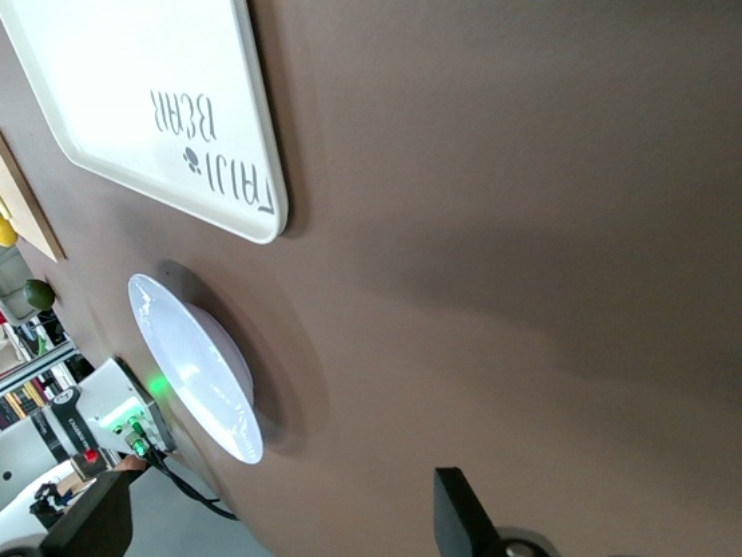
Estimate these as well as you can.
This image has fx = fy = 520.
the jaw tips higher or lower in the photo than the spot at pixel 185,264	lower
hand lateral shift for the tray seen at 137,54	left 0.106 m
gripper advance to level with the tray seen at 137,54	0.200 m
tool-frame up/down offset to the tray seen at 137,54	up 0.192 m
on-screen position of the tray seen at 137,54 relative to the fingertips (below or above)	above
